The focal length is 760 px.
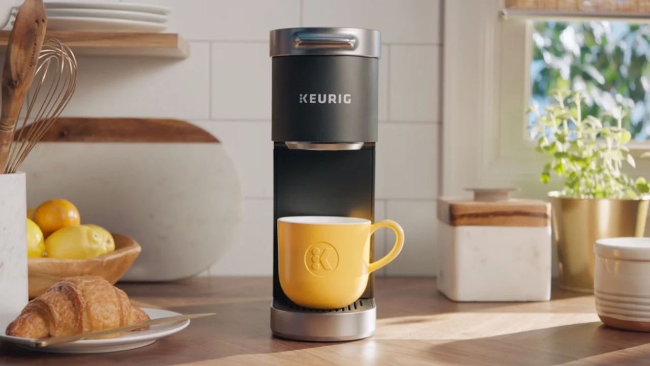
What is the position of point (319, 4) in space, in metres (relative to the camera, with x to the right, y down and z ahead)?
(-0.01, -0.30, 1.25)

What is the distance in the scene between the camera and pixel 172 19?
1251mm

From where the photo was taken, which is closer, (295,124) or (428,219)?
(295,124)

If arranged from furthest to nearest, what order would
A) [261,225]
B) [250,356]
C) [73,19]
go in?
[261,225] → [73,19] → [250,356]

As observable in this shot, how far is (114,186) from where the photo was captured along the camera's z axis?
1247 millimetres

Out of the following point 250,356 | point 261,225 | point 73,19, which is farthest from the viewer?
point 261,225

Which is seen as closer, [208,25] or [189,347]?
[189,347]

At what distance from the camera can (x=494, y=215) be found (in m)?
1.06

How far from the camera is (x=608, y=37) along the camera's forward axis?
4.60 feet

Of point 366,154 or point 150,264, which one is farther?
point 150,264

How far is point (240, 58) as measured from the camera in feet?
4.12

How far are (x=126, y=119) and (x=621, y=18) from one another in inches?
33.5

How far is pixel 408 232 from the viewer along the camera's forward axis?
1.29 meters

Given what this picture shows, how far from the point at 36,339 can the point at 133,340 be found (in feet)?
0.29

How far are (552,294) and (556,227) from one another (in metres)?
0.11

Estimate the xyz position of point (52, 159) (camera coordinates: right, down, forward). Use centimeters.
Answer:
(-45, -4, 124)

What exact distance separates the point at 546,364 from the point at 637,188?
0.56 meters

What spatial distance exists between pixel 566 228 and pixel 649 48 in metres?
0.44

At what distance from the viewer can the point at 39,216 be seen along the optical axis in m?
1.07

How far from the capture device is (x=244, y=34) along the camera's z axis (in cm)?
125

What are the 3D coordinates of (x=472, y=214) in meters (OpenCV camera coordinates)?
(0.21, 0.04, 1.06)

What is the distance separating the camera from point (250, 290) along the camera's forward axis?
3.76 ft

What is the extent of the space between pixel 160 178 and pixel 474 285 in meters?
0.54
